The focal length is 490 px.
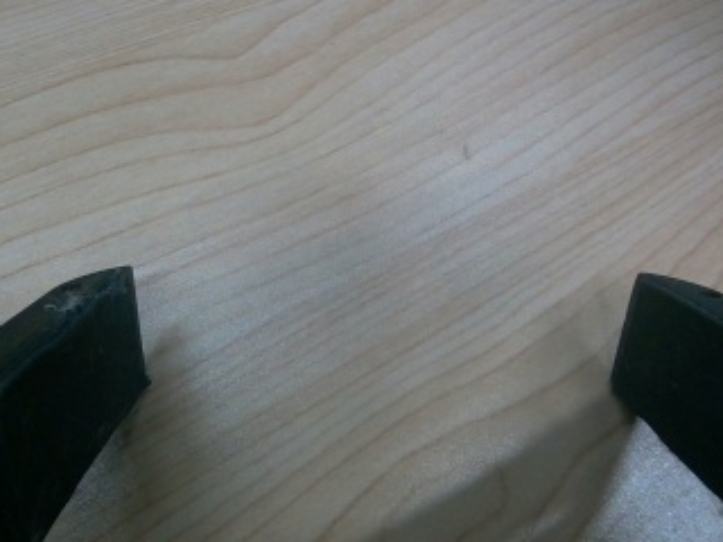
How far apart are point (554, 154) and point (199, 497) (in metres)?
0.11

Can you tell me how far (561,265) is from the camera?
0.11 meters

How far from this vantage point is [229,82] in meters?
0.13

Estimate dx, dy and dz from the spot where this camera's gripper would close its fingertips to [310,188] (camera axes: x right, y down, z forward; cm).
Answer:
(-1.5, -2.7, 0.1)

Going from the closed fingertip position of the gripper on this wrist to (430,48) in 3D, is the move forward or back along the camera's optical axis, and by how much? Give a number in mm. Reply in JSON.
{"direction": "forward", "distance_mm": 22}

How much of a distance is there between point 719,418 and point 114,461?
9.8cm

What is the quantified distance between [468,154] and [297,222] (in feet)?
0.15

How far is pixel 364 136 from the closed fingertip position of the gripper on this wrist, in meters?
0.04

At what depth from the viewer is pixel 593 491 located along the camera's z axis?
0.09 metres

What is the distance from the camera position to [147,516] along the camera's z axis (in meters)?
0.08

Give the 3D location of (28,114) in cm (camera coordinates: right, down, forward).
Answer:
(-8.5, -4.0, 11.9)

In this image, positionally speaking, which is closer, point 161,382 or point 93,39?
point 161,382

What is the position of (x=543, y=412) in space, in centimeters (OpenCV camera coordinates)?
(3.5, 2.7, 9.7)

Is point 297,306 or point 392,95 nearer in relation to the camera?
point 297,306

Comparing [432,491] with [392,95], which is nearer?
[432,491]

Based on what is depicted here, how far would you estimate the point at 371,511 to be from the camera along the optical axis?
8.8cm

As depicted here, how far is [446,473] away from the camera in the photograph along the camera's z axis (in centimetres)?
9.1

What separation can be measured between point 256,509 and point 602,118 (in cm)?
12.2

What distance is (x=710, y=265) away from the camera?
0.11 meters

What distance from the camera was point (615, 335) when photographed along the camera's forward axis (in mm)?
105

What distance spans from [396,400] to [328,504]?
0.89 inches

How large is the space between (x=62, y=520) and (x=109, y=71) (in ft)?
0.35

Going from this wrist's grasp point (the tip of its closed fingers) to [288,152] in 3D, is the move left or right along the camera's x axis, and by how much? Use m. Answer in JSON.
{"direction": "left", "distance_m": 0.021}

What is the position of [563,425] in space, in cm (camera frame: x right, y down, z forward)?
(3.9, 3.0, 9.7)

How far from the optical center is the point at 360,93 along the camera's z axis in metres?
0.13
